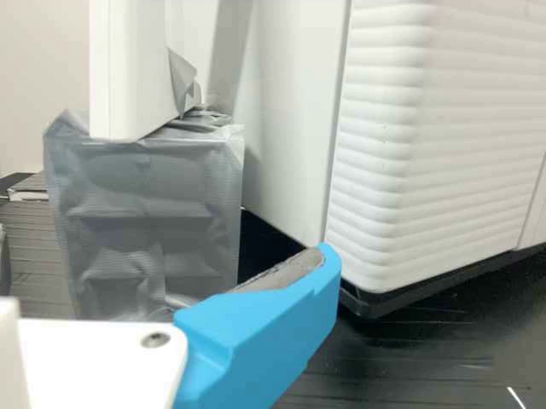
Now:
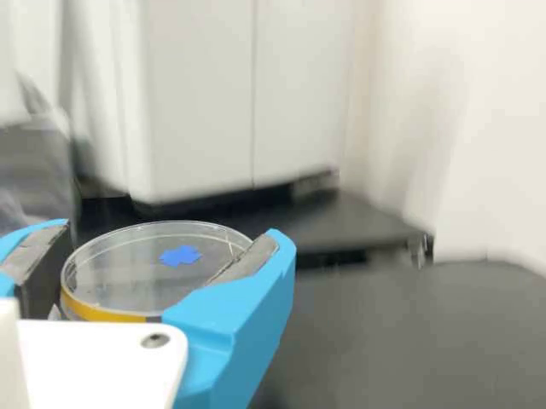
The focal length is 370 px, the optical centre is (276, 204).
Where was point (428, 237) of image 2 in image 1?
out of view
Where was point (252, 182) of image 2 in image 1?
[518, 248]
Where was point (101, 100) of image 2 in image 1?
[293, 99]
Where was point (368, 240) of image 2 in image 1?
out of view
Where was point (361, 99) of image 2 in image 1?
out of view
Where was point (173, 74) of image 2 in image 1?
[464, 54]
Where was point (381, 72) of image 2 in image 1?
out of view
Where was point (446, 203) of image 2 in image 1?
out of view
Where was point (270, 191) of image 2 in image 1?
[528, 255]
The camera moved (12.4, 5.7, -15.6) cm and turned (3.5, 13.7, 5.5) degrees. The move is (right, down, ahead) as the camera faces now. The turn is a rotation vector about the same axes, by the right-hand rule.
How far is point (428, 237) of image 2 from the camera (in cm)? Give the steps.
In image 1: out of view, so can't triangulate
Depth ≈ 37.4 cm
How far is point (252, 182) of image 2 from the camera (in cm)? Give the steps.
In image 1: (518, 248)
Lens distortion: small
With the camera's turn undone = (518, 248) rotated by (-3.5, -13.7, -5.5) degrees = (412, 248)
Parallax in x = 412 - 252 = 160 px
Pixels from centre = 412 - 276 = 136 px
Depth = (focal length × move right - pixels from centre × move ahead) / parallax = (370 × 12.4 - 136 × (-15.6)) / 160 = (4588 - (-2121.6)) / 160 = 6709.6 / 160 = 41.9 cm
